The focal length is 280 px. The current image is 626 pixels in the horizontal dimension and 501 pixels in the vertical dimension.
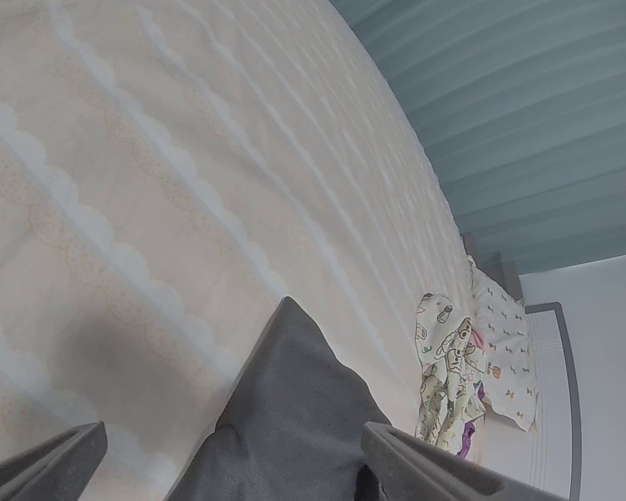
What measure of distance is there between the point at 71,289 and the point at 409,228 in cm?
57.6

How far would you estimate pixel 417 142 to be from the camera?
109.2cm

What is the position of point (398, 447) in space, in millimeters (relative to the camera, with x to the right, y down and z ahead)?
(30, 58, 73)

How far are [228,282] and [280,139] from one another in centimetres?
17.1

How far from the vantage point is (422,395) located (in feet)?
1.46

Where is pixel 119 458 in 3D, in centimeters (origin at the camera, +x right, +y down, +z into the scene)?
(-8.9, 10.1, 8.8)

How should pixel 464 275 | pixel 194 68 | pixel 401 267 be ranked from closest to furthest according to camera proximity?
pixel 194 68, pixel 401 267, pixel 464 275

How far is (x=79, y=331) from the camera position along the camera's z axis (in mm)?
94

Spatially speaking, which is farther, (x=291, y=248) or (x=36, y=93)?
(x=291, y=248)

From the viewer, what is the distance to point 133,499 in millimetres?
85

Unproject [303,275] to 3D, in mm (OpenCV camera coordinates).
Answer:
(-8, 22, 245)

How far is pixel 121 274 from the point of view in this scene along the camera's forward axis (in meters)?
0.12

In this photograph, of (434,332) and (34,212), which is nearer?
(34,212)

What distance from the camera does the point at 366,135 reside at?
1.734ft

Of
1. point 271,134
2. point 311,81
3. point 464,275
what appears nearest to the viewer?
point 271,134

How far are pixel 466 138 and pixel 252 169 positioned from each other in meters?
1.48

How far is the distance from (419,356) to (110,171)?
1.638 ft

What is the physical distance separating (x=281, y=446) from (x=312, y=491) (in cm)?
6.6

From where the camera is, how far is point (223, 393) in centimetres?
15.0

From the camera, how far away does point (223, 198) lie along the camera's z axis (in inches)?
7.67

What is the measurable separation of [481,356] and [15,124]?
726 millimetres

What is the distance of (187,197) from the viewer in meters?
0.17
